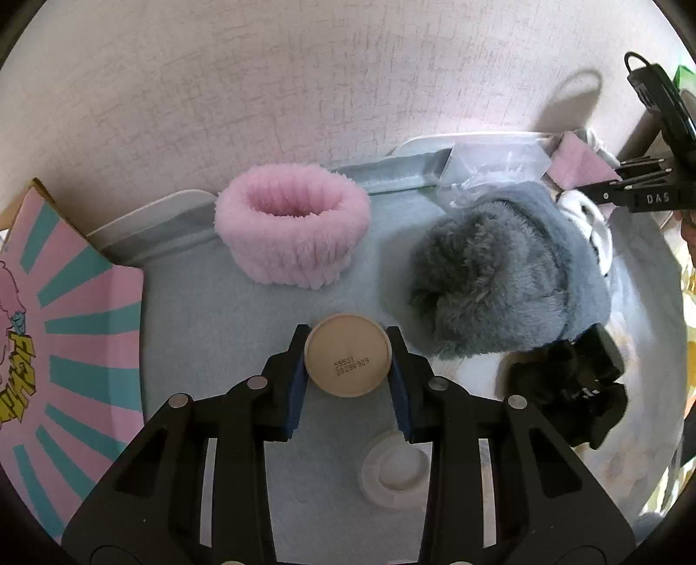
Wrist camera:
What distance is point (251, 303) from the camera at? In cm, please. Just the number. 11.2
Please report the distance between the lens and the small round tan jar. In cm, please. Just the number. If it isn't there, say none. 9.2
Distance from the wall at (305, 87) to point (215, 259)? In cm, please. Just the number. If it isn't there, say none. 9.2
